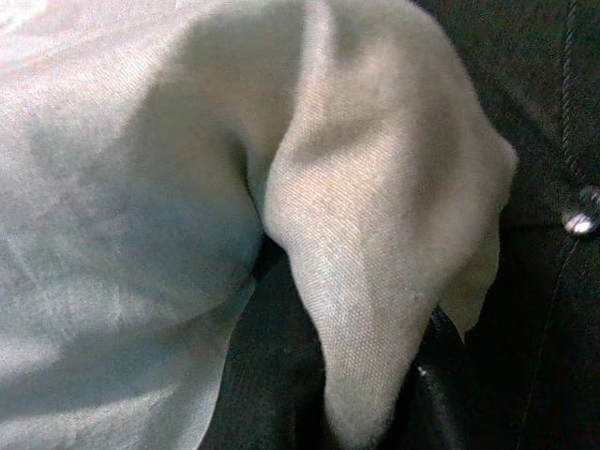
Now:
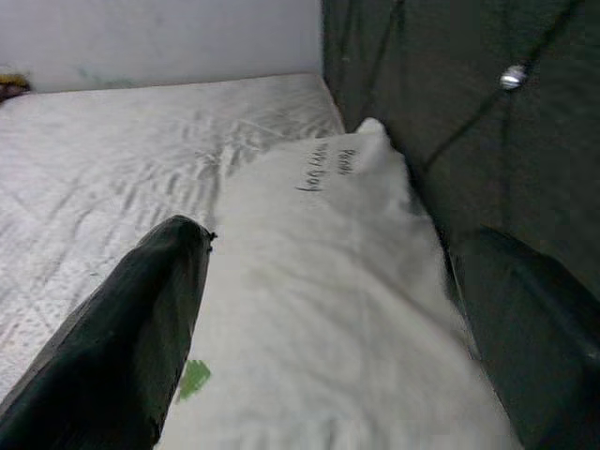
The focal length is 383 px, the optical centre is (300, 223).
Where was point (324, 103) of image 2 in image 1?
out of view
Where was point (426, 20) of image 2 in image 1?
out of view
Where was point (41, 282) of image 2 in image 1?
out of view
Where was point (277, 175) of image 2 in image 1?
out of view
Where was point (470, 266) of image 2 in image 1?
on the gripper
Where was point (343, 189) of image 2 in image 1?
out of view
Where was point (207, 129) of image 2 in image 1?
out of view
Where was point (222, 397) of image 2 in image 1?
out of view
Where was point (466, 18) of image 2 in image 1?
out of view
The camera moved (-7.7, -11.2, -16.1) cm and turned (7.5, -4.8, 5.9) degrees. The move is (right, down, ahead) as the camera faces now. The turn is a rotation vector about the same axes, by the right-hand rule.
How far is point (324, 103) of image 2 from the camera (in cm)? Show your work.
In image 1: out of view, so can't triangulate
Depth ≈ 116.4 cm
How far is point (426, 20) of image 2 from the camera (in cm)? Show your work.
In image 1: out of view, so can't triangulate
Depth ≈ 44.9 cm
